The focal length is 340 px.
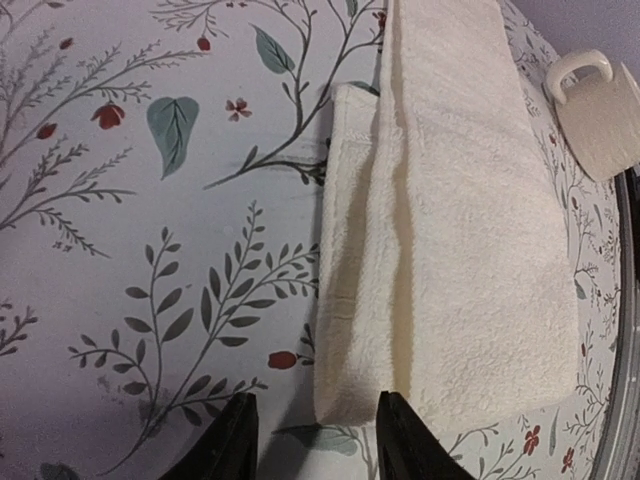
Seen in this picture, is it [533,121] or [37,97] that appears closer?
[37,97]

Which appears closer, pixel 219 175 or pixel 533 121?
pixel 219 175

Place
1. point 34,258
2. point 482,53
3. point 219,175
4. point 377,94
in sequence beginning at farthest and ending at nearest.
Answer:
point 482,53 → point 377,94 → point 219,175 → point 34,258

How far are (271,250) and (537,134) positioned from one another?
235 mm

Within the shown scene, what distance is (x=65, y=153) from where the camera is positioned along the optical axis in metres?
0.093

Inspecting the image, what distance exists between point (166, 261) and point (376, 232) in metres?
0.076

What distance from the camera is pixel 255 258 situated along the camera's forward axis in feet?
0.364

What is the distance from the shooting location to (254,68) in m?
0.131

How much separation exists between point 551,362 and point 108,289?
0.192 metres

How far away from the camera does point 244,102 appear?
125mm

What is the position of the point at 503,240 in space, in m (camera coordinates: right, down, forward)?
(0.090, 0.003, 0.148)

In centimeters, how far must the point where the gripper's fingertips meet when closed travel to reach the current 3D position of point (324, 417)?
1.1

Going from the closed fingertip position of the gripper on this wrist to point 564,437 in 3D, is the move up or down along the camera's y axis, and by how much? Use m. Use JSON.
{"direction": "down", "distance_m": 0.081}

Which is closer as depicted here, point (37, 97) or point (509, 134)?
point (37, 97)

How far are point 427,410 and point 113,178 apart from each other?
0.136m

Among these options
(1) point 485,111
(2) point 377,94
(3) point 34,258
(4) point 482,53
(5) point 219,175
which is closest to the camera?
(3) point 34,258

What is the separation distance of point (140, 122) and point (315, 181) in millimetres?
69

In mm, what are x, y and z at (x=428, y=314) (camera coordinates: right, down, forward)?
(42, 30, 122)

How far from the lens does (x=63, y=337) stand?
80 millimetres

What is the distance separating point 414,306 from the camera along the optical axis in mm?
121

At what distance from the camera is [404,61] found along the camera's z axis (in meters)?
0.171

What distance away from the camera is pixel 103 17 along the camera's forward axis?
109mm

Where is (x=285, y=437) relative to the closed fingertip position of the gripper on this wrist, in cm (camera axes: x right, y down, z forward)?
(-1.1, 1.4, 0.4)

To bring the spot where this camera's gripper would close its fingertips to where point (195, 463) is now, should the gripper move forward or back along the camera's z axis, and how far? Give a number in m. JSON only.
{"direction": "back", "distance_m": 0.036}

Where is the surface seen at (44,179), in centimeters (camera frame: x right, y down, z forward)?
(-9.1, -1.9, 8.8)

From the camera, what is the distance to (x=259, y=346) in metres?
0.104

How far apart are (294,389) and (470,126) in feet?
0.521
